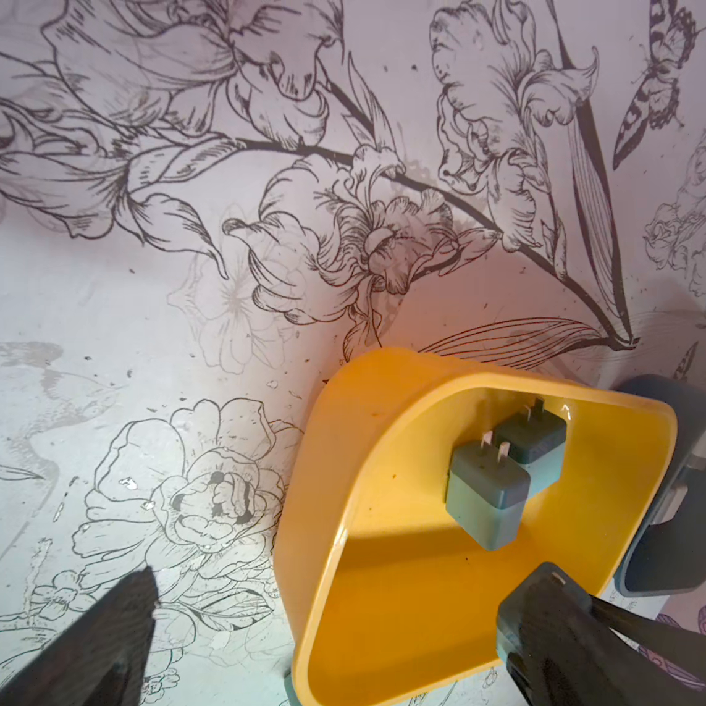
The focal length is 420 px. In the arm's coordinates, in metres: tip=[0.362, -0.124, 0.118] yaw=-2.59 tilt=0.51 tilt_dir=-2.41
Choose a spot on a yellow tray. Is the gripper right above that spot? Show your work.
Yellow tray: pixel (390, 588)
Where the gripper would land: (223, 402)
Offset right in the image ≈ 0.085 m
Offset up in the image ≈ -0.136 m
Image right, in the arm's axes = (cos(yaw), sin(yaw)) = (cos(-2.59), sin(-2.59)) = (-0.852, -0.524)
Image up, in the arm's axes = (-sin(yaw), cos(yaw)) = (0.524, -0.852)
Move = offset right × image right + offset up × image up = 0.085 × (-0.852, -0.524) + (-0.136) × (0.524, -0.852) = (-0.144, 0.071) m
New position = tip + move = (0.362, -0.124) + (-0.144, 0.071) = (0.218, -0.053) m
Length of the move = √((-0.144)² + 0.071²) = 0.161 m
Lined up (within 0.02 m)? 0.161 ≥ 0.02, so no
